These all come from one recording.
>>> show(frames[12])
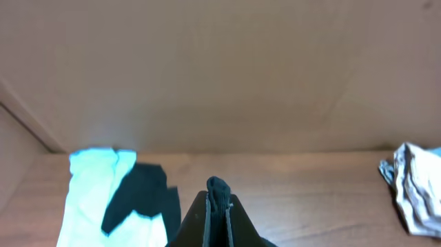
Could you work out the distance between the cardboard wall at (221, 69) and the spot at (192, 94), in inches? About 4.1 in
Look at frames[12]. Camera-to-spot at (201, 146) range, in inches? About 29.2 in
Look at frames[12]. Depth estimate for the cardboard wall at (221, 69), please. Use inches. About 19.6 in
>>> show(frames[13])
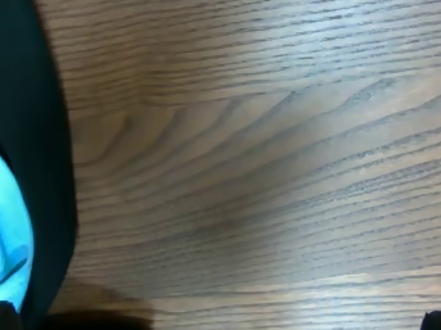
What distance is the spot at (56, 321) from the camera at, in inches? About 11.2 in
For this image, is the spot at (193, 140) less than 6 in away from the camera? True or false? False
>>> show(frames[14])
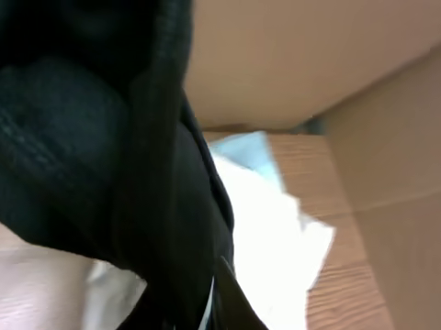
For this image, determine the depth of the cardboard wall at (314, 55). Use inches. About 15.3 in
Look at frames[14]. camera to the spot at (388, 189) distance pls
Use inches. About 21.0 in
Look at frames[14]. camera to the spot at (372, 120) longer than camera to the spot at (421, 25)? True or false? True
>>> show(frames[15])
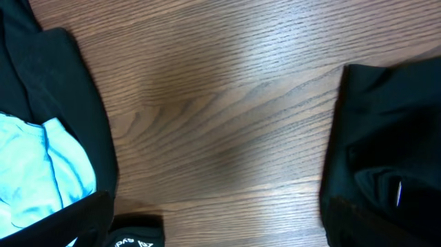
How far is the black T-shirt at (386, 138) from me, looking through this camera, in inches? About 9.1 in
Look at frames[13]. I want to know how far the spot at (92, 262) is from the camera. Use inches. About 10.6 in
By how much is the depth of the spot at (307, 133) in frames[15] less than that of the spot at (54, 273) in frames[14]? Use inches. 3.4 in
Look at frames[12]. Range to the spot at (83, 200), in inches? About 24.7 in
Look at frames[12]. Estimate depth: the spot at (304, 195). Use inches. About 27.2 in
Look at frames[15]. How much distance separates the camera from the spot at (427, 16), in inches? About 8.1 in
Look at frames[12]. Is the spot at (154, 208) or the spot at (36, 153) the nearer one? The spot at (154, 208)
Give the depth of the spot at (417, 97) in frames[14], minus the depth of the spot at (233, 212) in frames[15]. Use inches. 8.2 in
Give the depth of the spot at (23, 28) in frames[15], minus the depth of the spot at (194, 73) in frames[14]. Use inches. -5.1 in
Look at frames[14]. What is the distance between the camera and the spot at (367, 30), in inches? About 14.4 in
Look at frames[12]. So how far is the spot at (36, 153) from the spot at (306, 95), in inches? About 33.8 in
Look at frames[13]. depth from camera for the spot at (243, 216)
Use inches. About 10.0 in
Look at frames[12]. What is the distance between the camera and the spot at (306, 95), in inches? About 22.9 in
